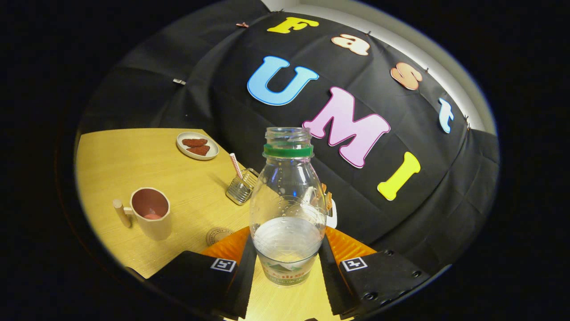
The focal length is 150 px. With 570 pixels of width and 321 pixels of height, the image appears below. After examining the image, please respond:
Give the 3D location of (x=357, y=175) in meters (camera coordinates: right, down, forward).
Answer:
(0.320, 0.050, 0.627)

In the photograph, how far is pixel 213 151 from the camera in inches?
24.21

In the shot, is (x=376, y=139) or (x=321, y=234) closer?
(x=321, y=234)

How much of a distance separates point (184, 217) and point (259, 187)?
12.62 inches

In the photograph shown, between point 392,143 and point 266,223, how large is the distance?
71.8 cm

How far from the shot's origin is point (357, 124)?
0.58 metres

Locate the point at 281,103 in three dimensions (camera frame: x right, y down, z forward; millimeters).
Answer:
(-33, -337, 625)

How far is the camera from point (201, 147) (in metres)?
0.57

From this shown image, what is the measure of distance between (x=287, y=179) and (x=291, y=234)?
0.04 m

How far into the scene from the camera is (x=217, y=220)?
1.087 feet

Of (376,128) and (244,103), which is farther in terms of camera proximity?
(244,103)

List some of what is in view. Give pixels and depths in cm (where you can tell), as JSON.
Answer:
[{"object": "small plate", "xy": [197, 145], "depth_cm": 56.2}, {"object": "round cork coaster", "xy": [217, 234], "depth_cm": 28.1}, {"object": "clear uncapped bottle", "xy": [287, 196]}, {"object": "beige cup", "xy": [150, 213]}, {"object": "wire holder", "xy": [242, 186]}, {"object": "wooden table", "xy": [133, 160]}]

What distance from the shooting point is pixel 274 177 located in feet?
0.29

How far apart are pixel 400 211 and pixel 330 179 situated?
1.668 ft

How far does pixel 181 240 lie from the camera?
205mm

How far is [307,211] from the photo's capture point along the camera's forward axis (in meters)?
0.09

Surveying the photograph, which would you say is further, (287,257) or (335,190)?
(335,190)

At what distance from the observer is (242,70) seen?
621 mm
